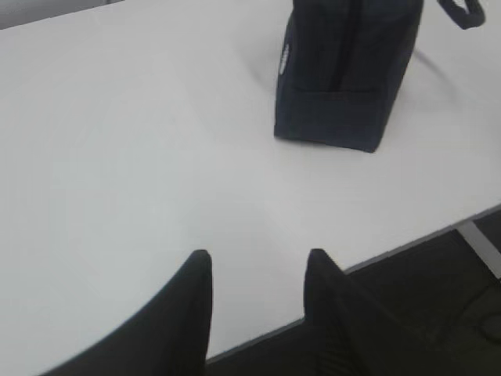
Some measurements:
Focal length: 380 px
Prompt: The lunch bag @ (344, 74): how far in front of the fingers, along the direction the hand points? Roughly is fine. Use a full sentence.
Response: Measured along the approach axis, the fingertips are short of the lunch bag @ (344, 74) by 10 inches.

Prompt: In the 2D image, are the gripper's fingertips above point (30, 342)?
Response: Yes.

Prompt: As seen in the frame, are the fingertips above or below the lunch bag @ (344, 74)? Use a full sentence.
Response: The fingertips appear below the lunch bag @ (344, 74) in the frame.

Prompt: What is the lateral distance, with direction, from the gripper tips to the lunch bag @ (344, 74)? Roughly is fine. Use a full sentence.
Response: The side offset from the fingertips to the lunch bag @ (344, 74) works out to 3 inches right.

